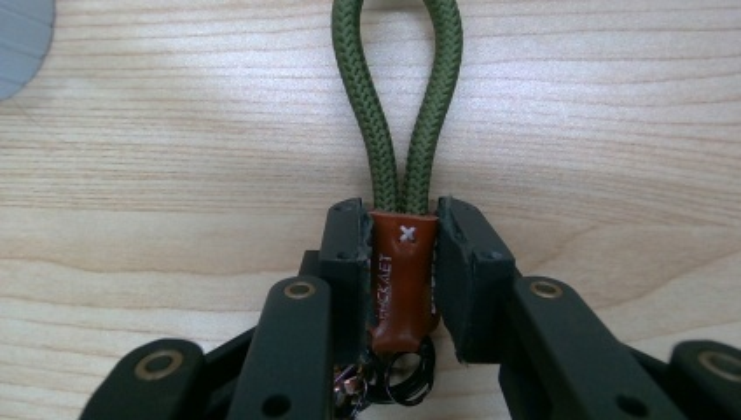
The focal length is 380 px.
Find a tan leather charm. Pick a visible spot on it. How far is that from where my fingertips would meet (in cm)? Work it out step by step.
Where the fingertips would meet: pixel (399, 232), depth: about 11.2 cm
Tan leather charm: pixel (404, 231), depth: about 8.1 cm
Forward = object depth - fingertip depth = 8.1 - 11.2 = -3.1 cm
Right of the fingertips: about -0.1 cm
Down from the fingertips: about -0.2 cm
Straight-line distance = sqrt(forward^2 + right^2 + down^2) = sqrt((-3.1)^2 + (-0.1)^2 + (-0.2)^2) = 3.1 cm
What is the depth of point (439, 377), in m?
0.109
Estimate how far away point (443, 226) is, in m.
0.082
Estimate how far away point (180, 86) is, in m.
0.110
